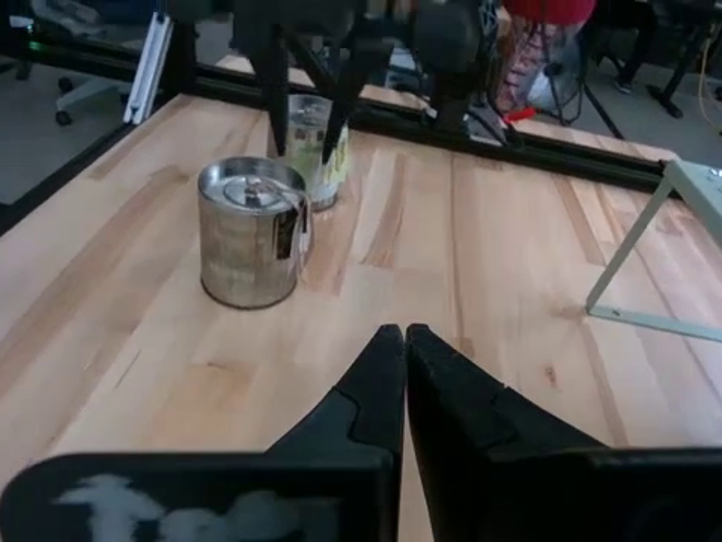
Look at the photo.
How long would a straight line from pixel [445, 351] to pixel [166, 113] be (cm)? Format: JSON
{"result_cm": 60.9}
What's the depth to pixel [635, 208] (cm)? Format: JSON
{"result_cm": 62.1}
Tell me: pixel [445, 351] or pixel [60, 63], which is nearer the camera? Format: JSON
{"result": "pixel [445, 351]"}
